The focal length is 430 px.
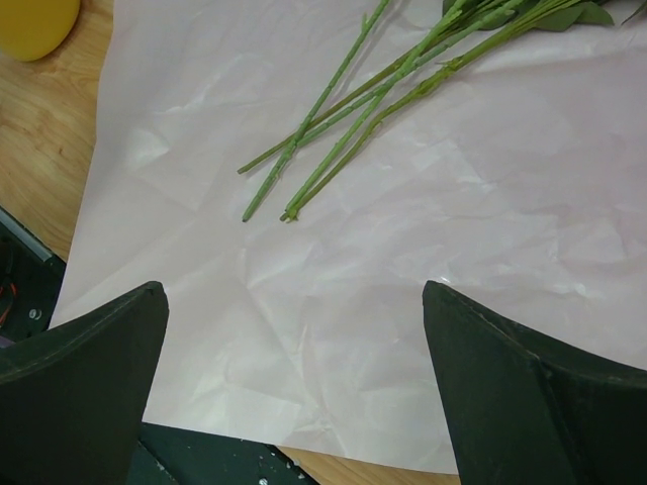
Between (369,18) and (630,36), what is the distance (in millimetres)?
176

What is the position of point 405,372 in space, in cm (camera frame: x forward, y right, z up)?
(28.0, 5.2, -8.3)

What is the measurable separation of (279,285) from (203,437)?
0.12m

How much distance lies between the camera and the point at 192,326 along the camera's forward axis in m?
0.33

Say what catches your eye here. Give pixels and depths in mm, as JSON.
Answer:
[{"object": "paper", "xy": [497, 222], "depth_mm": 286}, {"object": "vase", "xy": [12, 20], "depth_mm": 440}, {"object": "flowers", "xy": [351, 135], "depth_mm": 334}]

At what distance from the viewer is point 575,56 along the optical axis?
0.979 ft

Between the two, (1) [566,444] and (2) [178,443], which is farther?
(2) [178,443]

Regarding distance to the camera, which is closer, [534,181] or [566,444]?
[566,444]

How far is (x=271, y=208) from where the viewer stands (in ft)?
1.12

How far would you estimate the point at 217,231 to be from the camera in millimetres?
352

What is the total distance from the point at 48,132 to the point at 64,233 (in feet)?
0.43

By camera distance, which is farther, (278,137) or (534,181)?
(278,137)

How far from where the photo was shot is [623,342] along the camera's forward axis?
24.9cm

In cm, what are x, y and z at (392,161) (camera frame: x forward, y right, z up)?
(32.0, 5.0, 6.0)

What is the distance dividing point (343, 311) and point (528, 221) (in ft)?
0.43

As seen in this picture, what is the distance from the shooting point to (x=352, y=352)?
294 mm

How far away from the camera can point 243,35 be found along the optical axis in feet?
1.30

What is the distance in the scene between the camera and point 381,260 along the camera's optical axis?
0.999 feet
